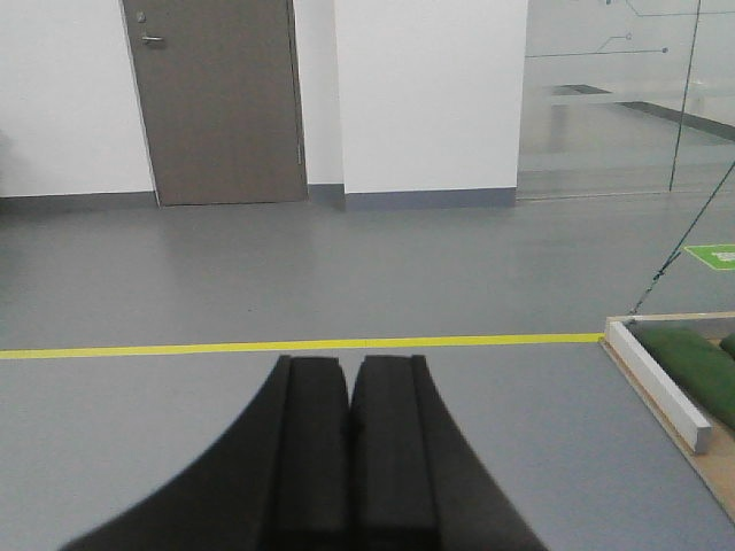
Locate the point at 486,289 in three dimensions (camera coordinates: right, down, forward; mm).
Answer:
(510, 146, 2174)

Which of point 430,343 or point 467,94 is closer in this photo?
point 430,343

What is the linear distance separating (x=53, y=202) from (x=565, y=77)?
2968 millimetres

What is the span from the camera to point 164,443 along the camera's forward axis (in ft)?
4.792

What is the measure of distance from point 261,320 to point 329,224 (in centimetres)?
103.4

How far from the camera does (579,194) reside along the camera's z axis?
10.489ft

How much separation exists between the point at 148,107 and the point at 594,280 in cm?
246.7

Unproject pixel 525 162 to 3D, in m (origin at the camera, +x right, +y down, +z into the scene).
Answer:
(0.943, -0.488, 3.121)

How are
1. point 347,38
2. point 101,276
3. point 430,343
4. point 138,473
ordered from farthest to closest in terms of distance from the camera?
point 347,38 > point 101,276 > point 430,343 > point 138,473

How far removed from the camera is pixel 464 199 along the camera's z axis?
10.234 ft

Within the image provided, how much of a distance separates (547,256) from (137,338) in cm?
166.4

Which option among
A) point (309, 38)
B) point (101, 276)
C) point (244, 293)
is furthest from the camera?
point (309, 38)

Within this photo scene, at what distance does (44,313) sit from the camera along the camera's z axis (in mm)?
2178

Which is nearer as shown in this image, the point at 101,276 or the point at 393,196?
the point at 101,276

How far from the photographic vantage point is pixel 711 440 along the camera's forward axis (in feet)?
4.428

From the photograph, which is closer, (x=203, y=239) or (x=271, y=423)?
(x=271, y=423)

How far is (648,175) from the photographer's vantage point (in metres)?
3.172

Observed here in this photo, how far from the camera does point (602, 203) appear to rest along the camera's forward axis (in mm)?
3056

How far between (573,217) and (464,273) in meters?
0.905

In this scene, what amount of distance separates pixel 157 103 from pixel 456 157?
5.492ft

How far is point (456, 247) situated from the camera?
8.503 ft

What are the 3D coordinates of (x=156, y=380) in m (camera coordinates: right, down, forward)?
(-0.589, 0.388, 1.725)

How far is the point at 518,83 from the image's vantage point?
2.895 metres
